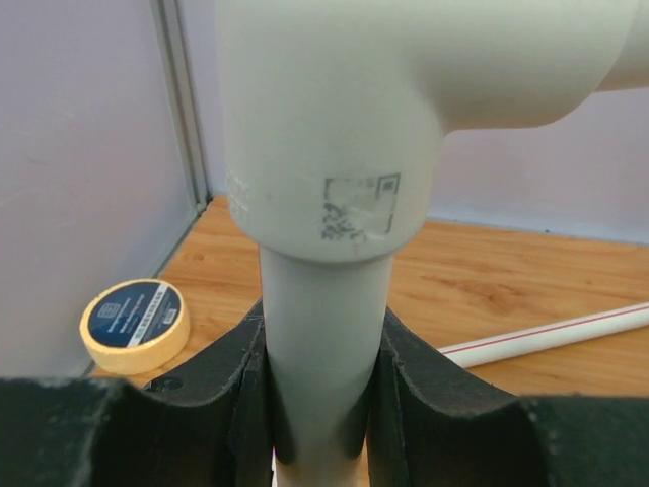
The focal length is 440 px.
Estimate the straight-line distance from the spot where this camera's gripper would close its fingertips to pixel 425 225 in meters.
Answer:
0.539

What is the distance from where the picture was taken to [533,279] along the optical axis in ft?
1.870

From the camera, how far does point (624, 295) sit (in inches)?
21.59

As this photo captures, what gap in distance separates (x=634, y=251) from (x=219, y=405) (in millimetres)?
721

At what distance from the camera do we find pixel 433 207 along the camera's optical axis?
2.281 ft

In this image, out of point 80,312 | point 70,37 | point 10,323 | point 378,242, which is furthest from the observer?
point 80,312

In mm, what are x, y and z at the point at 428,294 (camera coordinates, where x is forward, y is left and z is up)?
(548, -130, -64)

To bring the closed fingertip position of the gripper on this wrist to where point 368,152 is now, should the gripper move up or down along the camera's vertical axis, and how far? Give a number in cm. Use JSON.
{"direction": "up", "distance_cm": 3.2}

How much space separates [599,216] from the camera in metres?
0.649

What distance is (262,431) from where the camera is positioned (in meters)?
0.102

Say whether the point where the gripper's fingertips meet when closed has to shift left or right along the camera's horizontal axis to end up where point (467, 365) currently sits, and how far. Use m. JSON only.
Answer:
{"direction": "right", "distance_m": 0.148}

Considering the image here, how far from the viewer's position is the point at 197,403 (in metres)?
0.059

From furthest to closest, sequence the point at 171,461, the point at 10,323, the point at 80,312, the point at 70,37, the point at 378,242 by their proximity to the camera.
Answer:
the point at 80,312 → the point at 70,37 → the point at 10,323 → the point at 378,242 → the point at 171,461

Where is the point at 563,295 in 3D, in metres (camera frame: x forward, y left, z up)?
(0.548, -0.302, -0.066)

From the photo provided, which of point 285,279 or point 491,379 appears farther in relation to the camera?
point 491,379

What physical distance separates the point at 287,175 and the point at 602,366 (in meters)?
0.522

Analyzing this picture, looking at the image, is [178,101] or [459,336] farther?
[178,101]

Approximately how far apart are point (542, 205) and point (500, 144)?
0.122 m

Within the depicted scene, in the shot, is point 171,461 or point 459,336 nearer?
point 171,461

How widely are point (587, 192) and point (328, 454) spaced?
66.2cm

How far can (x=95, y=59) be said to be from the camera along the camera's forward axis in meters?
0.481

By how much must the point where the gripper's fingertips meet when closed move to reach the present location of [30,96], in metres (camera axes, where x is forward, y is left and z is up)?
(0.253, 0.270, 0.154)

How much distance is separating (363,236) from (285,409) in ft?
0.181

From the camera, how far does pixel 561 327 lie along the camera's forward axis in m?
0.485

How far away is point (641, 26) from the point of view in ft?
0.213

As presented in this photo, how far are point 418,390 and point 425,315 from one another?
46.3 cm

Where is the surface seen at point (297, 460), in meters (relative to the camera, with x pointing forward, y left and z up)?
(0.110, 0.007, -0.055)
